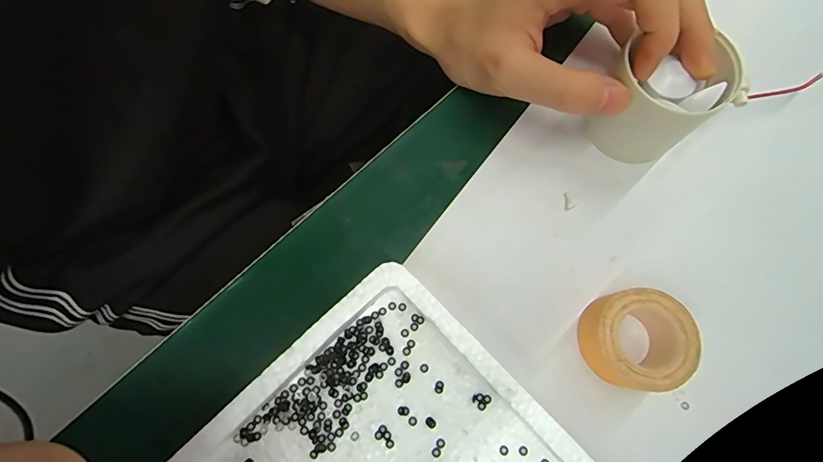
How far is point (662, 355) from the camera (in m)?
0.189
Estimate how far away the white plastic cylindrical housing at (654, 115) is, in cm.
21.9
